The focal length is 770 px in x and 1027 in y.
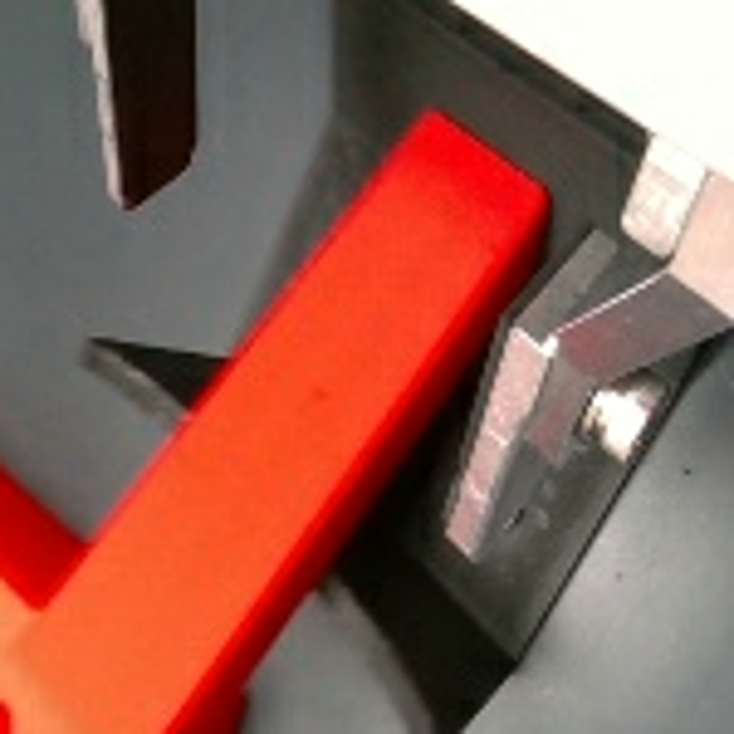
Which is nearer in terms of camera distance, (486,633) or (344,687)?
(486,633)

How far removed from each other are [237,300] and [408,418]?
104mm

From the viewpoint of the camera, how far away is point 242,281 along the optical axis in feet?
0.884

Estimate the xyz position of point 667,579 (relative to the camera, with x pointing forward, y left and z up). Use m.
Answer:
(0.213, -0.079, -0.043)

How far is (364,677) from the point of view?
245 mm

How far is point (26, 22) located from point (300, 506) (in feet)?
0.778

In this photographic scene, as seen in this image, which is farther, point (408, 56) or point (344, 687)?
point (344, 687)

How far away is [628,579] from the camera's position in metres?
0.216

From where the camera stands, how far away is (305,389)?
7.18 inches

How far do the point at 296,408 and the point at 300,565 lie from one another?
28 millimetres

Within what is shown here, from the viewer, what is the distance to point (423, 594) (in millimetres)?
215

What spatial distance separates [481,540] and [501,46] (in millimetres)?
106

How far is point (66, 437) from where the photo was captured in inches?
11.80

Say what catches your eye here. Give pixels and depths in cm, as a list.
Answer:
- fixture [447,628]: 20.7 cm

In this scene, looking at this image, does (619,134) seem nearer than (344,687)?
Yes

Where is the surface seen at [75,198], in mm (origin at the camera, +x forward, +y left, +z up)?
(303, 118, 52)

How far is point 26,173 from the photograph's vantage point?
1.033 ft

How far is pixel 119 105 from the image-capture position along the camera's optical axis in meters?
0.136
